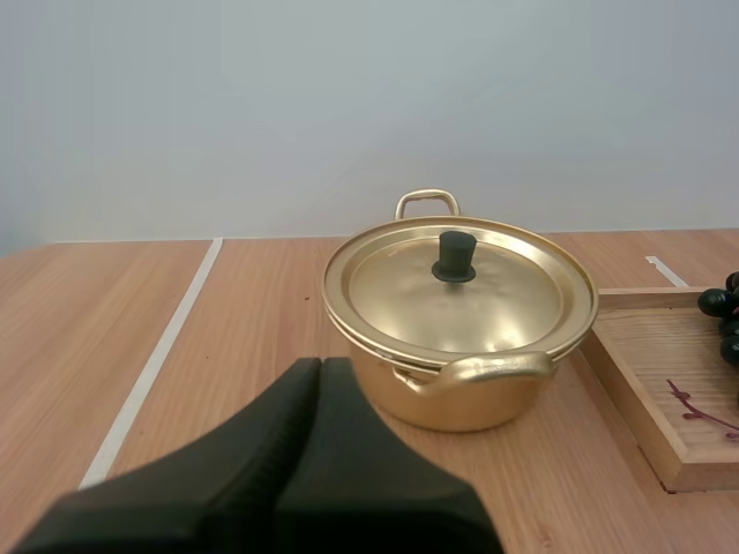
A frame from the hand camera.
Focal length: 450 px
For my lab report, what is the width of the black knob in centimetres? 2.0 centimetres
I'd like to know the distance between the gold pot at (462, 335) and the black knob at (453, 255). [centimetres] 5.1 centimetres
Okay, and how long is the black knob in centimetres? 3.1 centimetres
